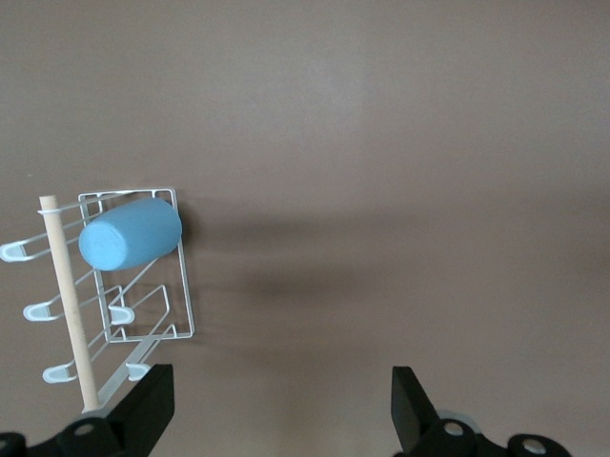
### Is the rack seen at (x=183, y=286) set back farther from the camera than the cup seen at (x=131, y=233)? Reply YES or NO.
YES

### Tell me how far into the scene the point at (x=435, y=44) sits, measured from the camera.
In camera coordinates, the point at (x=435, y=44) has a depth of 48 cm.

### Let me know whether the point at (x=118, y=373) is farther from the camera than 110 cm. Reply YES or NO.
NO

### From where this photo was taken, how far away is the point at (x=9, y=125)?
The distance from the camera to the point at (x=9, y=125) comes out to 50 cm.

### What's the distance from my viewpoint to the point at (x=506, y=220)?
Seen from the camera, the point at (x=506, y=220) lies at a depth of 53 cm.

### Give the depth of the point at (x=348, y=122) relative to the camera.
From the viewpoint of this photo, the point at (x=348, y=122) is 50 cm away.

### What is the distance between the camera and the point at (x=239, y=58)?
Measured from the camera, the point at (x=239, y=58) is 48 cm away.

